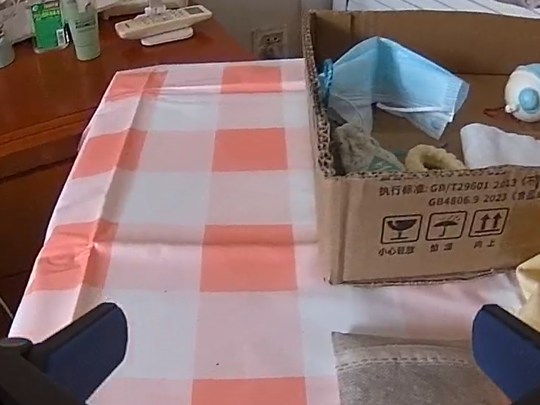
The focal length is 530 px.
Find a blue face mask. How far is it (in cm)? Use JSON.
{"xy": [378, 71], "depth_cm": 40.4}
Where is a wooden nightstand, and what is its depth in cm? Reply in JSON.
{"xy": [2, 133], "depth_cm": 52.8}
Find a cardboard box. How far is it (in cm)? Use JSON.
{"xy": [450, 223], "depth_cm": 27.0}
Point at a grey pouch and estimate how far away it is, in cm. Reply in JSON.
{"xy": [398, 388], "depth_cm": 22.5}
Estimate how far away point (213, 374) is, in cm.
25.2
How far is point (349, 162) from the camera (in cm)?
32.6
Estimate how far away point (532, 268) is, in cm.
28.4
